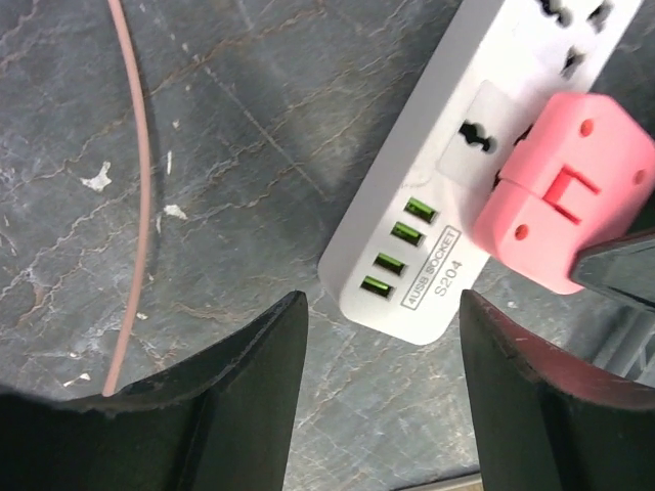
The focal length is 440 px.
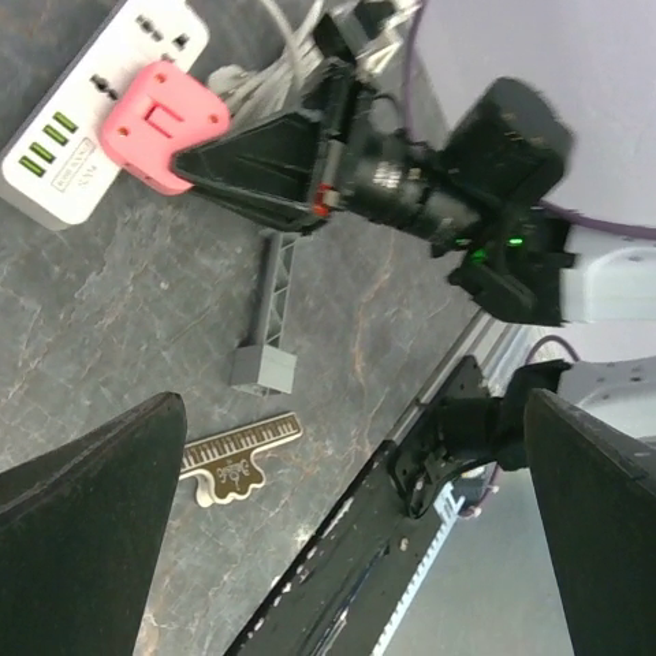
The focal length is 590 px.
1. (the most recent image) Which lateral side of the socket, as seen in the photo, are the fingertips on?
Right
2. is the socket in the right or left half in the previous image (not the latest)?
Right
